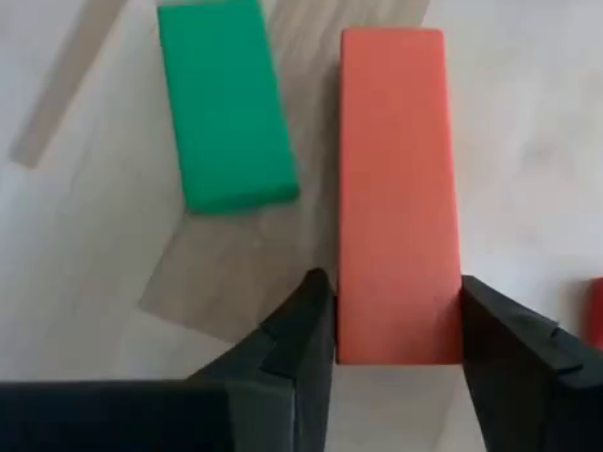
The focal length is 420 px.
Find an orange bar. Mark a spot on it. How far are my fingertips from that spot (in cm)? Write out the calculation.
Where the fingertips would meet: pixel (397, 291), depth ≈ 10.9 cm
Orange bar: pixel (399, 278), depth ≈ 9.8 cm
Ahead = object depth − fingertip depth = 9.8 − 10.9 = -1.1 cm
Right of the fingertips ≈ -0.1 cm
Down from the fingertips ≈ -0.5 cm
Total distance = √(ahead² + right² + down²) = √((-1.1)² + (-0.1)² + (-0.5)²) = 1.2 cm
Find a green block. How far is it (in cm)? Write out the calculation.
Location: (226, 109)
Edges: (172, 112), (278, 92)
Size in the image = √((278 − 172)² + (112 − 92)²) = 108 px
Physical size ≈ 2.8 cm
Depth = focal length × physical size / size in the image = 420 × 2.8 / 108 = 10.9 cm
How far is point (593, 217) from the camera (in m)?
0.13
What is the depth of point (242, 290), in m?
0.12
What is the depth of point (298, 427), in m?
0.07
